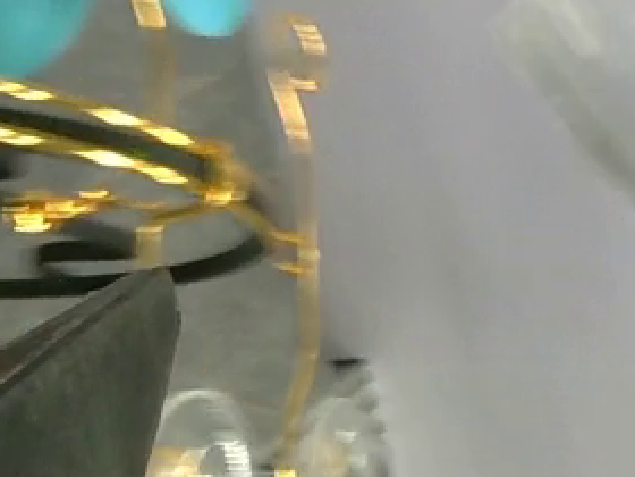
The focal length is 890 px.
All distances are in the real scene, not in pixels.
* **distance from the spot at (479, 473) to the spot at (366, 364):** 17.2 cm.
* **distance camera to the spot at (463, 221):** 92.5 cm.
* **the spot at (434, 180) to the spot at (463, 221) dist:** 5.3 cm.
